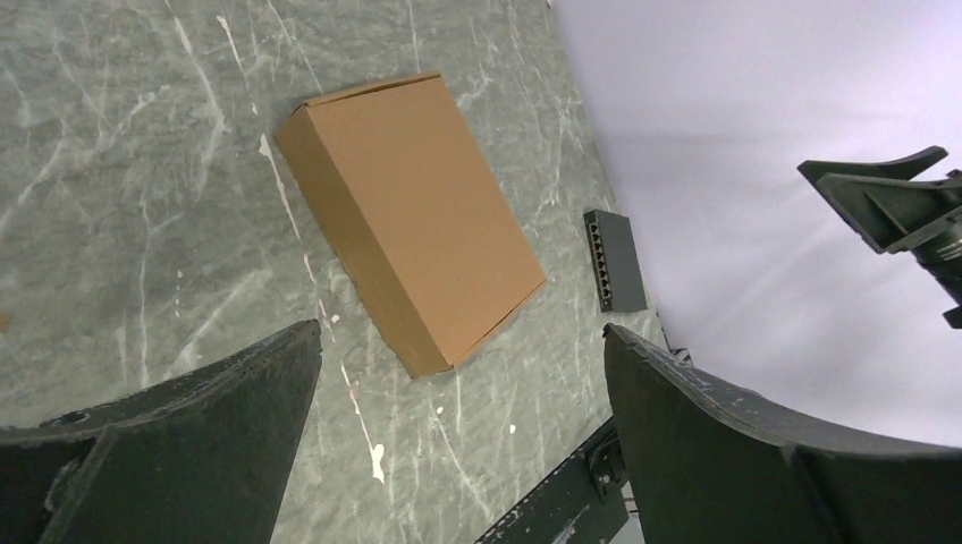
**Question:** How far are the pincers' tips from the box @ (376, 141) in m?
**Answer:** 0.336 m

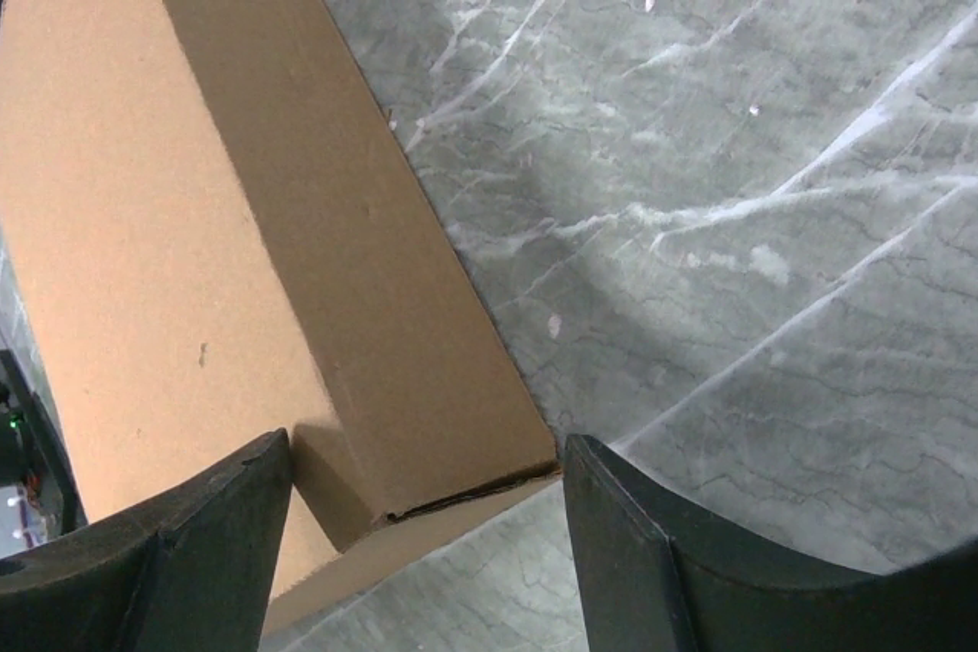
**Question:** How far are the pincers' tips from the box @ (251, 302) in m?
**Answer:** 0.053 m

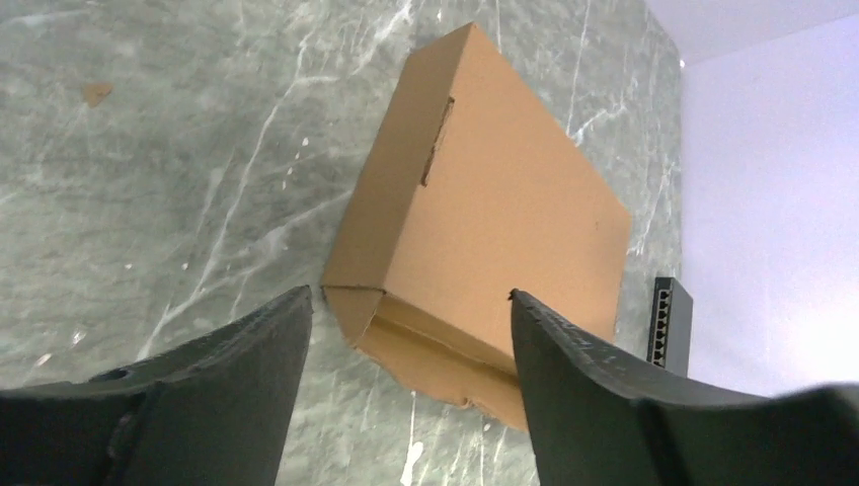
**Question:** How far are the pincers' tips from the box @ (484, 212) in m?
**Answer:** 0.130 m

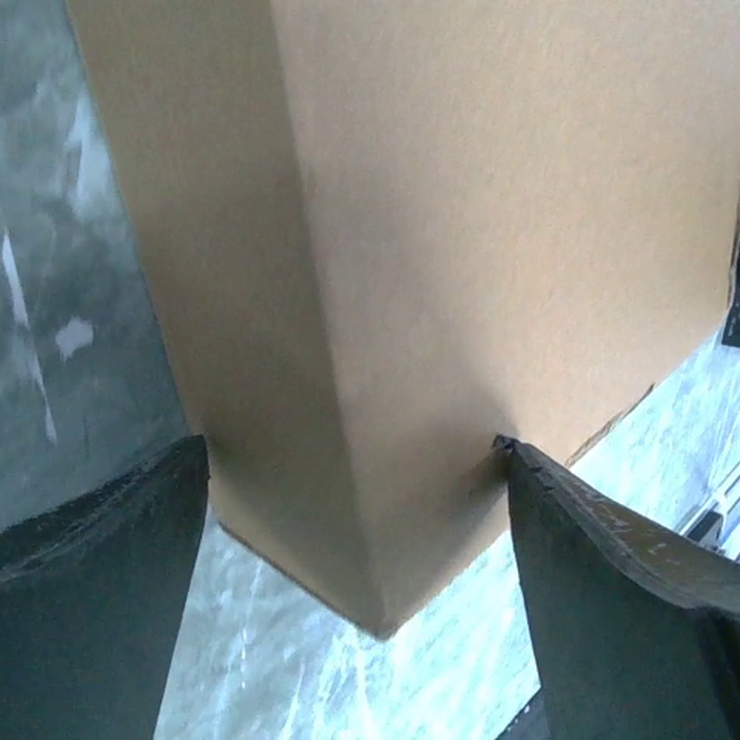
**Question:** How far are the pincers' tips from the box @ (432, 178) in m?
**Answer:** 0.064 m

